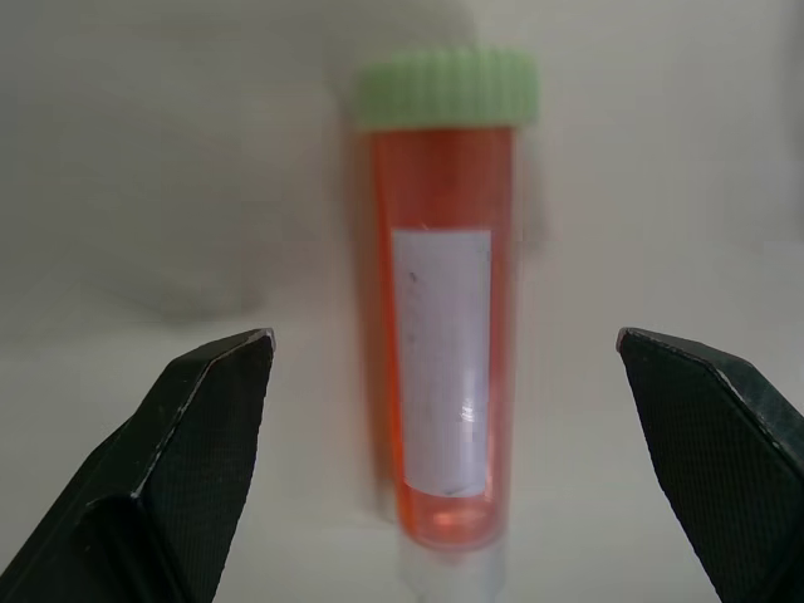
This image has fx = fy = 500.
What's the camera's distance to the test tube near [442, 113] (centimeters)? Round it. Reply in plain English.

Looking through the camera, the test tube near [442, 113] is about 9 centimeters away.

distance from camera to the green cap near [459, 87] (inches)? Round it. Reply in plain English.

The green cap near [459, 87] lies at roughly 3 inches from the camera.

